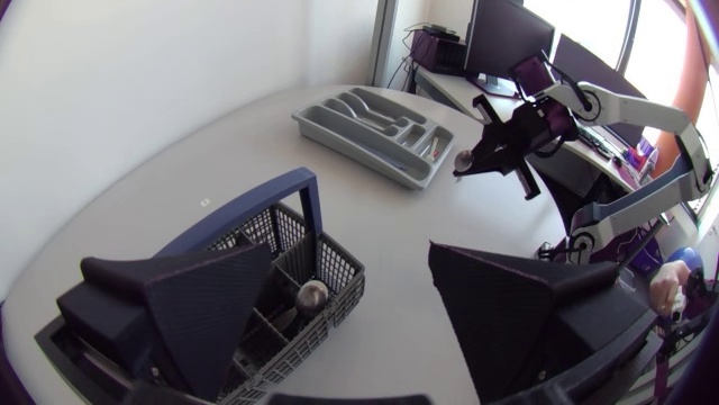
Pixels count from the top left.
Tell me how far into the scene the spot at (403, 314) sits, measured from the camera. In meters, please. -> 0.33 m.
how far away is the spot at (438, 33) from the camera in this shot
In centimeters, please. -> 112 cm.
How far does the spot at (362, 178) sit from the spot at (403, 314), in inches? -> 12 in.
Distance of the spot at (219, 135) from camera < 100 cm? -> Yes.
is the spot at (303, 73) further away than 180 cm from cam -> No.
